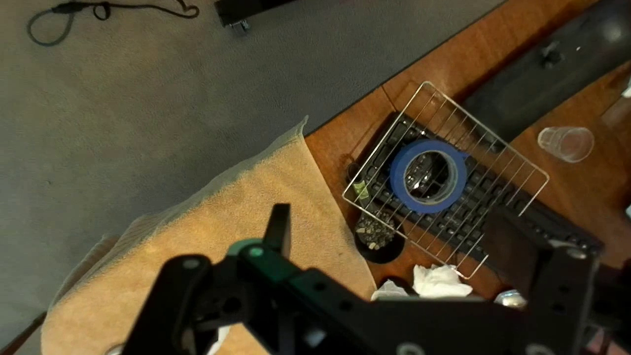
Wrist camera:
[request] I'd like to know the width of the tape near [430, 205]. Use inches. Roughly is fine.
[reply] It's about 4 in across.
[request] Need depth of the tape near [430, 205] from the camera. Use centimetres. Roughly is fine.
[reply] I'd say 53 cm.
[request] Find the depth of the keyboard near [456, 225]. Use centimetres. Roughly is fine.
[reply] The camera is 58 cm from the keyboard near [456, 225].
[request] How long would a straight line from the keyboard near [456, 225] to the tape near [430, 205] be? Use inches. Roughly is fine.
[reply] Estimated: 4 in.
